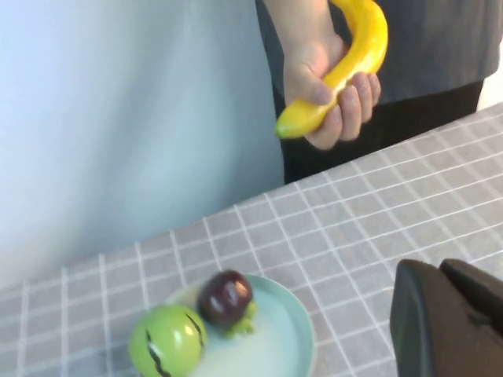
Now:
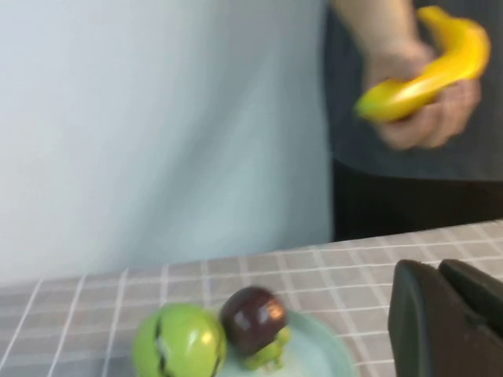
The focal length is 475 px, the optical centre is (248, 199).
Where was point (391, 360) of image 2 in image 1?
[342, 302]
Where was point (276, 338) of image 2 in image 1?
[246, 311]
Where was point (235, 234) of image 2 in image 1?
[192, 170]
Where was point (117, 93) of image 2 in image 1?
[43, 69]
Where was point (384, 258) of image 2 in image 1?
[330, 196]
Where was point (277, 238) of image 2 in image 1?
[232, 165]
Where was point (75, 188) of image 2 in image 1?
[26, 166]
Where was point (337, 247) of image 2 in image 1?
[288, 192]
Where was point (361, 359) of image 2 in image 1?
[315, 307]
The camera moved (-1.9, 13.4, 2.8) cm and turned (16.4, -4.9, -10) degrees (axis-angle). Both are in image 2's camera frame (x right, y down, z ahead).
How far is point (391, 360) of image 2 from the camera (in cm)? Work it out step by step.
Match in image 1: (342, 302)
Lens distortion: small
Without the rotation = (342, 302) rotated by (-16.4, 4.9, 10) degrees = (364, 484)
Parallax in y = 484 - 360 = 124 px
Pixels from centre = 484 - 199 = 285 px
Depth = (focal length × move down - pixels from centre × move ahead) / parallax = (475 × 13.4 - 285 × 2.8) / 124 = (6365 - 798) / 124 = 5567 / 124 = 44.9 cm
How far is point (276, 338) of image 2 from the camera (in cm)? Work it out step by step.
Match in image 1: (246, 311)
Lens distortion: small
Without the rotation = (246, 311) rotated by (-16.4, 4.9, 10) degrees = (254, 471)
Parallax in y = 471 - 338 = 133 px
Pixels from centre = 471 - 199 = 272 px
Depth = (focal length × move down - pixels from centre × move ahead) / parallax = (475 × 13.4 - 272 × 2.8) / 133 = (6365 - 761.6) / 133 = 5603.4 / 133 = 42.1 cm
